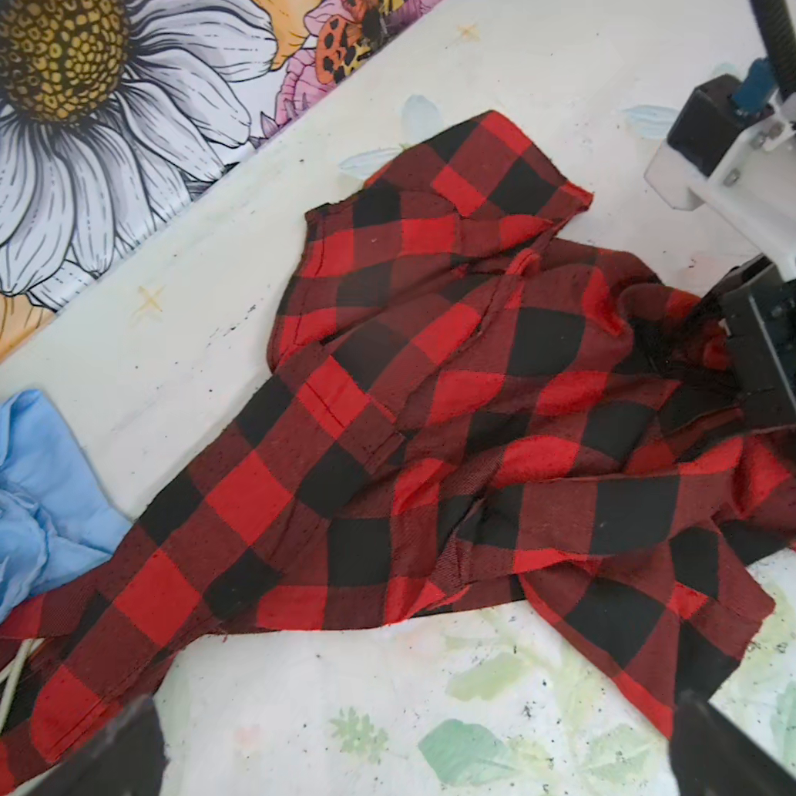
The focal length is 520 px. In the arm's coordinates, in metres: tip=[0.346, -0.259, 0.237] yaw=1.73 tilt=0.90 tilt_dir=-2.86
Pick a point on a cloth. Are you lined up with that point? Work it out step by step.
Cloth: pixel (486, 444)
Spot straight below the gripper: (473, 702)
Gap right in the image ≈ 0.016 m
Gap up in the image ≈ 0.142 m
Image right, in the arm's axes = (cos(yaw), sin(yaw)) = (cos(1.73), sin(1.73)) = (-0.159, 0.987)
Image up, in the arm's axes = (-sin(yaw), cos(yaw)) = (-0.987, -0.159)
Move = gap right · image right + gap up · image up = 0.016 · (-0.159, 0.987) + 0.142 · (-0.987, -0.159) = (-0.143, -0.007) m
Goal = tip + move = (0.346, -0.259) + (-0.143, -0.007) = (0.203, -0.266) m
Length of the move = √((-0.143)² + (-0.007)²) = 0.143 m
Lined up (within 0.02 m)? 0.143 ≥ 0.02, so no
